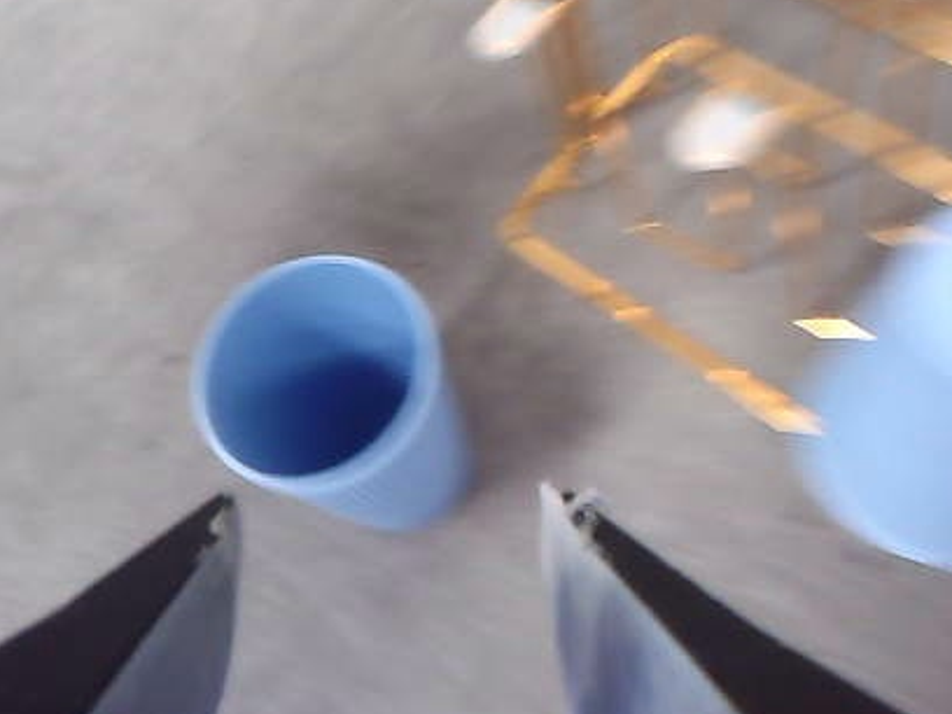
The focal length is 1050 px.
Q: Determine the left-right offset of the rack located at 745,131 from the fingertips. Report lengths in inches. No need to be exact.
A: 4 inches to the right, more or less.
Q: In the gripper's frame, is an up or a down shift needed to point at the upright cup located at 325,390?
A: In the gripper frame, pointing straight at the upright cup located at 325,390 requires the gripper to move down.
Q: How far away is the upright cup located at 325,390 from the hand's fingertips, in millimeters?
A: The fingertips are 285 millimeters from the upright cup located at 325,390.
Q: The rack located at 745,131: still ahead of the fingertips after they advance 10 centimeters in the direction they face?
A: Yes
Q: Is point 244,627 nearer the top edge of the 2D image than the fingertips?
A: No.
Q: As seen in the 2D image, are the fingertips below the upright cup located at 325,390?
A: Yes.
